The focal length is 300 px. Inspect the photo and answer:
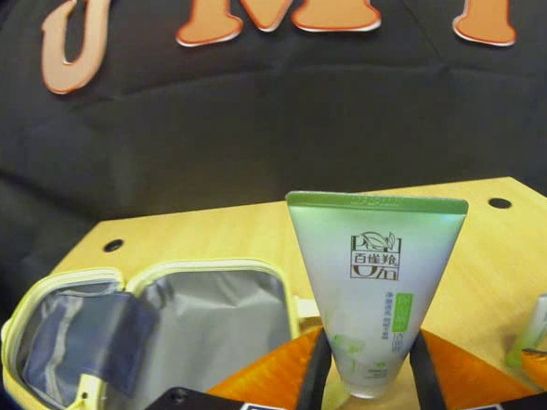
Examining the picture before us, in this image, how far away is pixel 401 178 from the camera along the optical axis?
588 mm

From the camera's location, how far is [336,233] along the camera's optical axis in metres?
0.081

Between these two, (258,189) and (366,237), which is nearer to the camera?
(366,237)

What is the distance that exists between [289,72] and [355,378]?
51.9 centimetres

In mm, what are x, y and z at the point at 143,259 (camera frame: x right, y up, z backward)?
(-264, -115, -533)

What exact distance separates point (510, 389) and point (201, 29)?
63.0 cm

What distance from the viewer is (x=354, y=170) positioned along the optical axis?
58.9 centimetres

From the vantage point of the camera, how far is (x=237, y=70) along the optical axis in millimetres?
492

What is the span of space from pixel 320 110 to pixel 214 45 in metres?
0.253

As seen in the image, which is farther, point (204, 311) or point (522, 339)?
point (204, 311)

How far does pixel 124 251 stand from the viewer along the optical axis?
57.0 centimetres

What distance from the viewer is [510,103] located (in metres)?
0.449

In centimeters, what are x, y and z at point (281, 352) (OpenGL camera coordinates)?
(-0.1, -7.6, -12.0)

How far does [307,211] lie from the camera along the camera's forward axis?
8.2cm

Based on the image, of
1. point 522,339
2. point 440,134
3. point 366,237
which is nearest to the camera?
point 366,237

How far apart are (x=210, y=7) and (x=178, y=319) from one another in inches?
22.37

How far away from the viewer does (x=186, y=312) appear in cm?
36.8

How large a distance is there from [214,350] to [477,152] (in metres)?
0.660

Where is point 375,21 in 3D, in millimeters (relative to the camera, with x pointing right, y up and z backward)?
(149, 374, -407)

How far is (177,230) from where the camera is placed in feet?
2.022

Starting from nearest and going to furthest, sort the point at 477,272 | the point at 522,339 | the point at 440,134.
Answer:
the point at 522,339, the point at 477,272, the point at 440,134

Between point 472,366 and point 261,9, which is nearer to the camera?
point 472,366

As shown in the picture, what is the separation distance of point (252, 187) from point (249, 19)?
0.386 metres
